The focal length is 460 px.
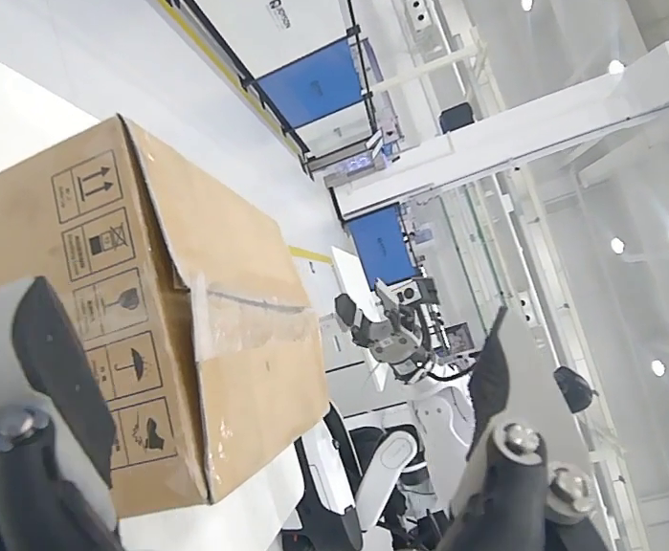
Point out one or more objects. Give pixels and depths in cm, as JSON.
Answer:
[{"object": "box", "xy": [230, 264], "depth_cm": 35.2}, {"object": "printed handling symbols", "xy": [104, 287], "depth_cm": 25.7}]

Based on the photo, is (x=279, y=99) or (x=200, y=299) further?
(x=279, y=99)

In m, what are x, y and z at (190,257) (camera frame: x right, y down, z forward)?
(-0.092, -0.012, 0.288)

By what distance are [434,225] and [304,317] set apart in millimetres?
6808

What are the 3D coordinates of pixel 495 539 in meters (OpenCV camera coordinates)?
(0.024, 0.039, 0.068)

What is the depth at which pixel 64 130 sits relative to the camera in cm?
46.2

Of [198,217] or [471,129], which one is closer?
[198,217]

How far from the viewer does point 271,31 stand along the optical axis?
139.36 inches

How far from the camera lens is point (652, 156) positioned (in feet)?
19.243

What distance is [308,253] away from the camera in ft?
15.033

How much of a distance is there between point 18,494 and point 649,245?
6981 mm

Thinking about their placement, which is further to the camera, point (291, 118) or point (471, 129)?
point (471, 129)

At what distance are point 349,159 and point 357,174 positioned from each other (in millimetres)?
359

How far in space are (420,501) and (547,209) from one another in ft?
17.385

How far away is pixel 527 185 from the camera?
679.7 centimetres

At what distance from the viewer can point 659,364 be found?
6.109 m

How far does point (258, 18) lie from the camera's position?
3347 mm

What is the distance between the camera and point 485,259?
7.062 m
